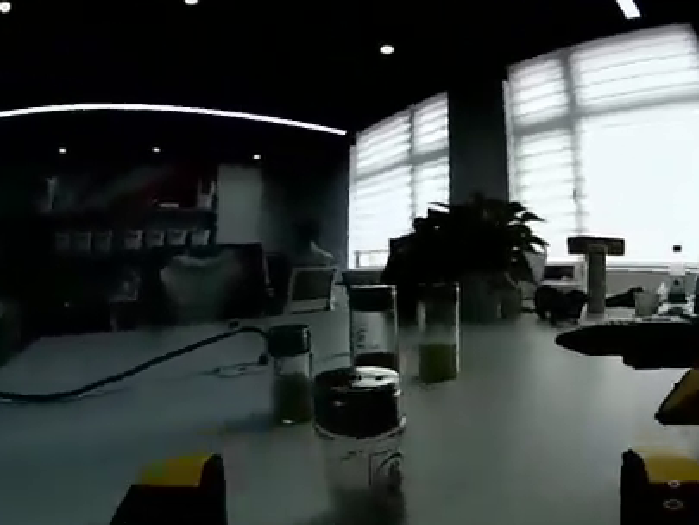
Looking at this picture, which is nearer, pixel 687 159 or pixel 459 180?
pixel 687 159

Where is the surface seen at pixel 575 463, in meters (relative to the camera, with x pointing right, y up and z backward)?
(0.154, -0.142, -0.190)

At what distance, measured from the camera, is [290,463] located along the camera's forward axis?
0.241 meters

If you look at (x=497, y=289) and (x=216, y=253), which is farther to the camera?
(x=216, y=253)

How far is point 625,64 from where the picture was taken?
172.3 cm

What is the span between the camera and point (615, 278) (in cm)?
181.9

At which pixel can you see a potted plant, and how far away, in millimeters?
(466, 240), 980 millimeters

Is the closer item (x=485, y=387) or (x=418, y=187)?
(x=485, y=387)

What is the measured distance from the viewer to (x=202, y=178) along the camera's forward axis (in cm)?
485.2

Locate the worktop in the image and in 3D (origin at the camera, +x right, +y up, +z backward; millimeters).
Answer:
[535,456], at (132, -143, -214)

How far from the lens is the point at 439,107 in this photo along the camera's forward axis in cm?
330.3

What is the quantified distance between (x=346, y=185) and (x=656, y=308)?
4.163 meters

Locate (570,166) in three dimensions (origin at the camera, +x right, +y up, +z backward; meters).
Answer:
(1.514, 0.724, -2.167)

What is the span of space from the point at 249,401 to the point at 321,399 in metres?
0.254

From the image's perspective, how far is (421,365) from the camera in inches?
17.43

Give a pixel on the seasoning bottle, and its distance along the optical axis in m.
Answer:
[361, 453], 0.152 m

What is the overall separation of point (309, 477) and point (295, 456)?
0.035m

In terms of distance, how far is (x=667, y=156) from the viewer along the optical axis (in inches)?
60.99

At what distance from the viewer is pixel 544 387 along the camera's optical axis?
1.184ft

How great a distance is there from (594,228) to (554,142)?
2.395ft
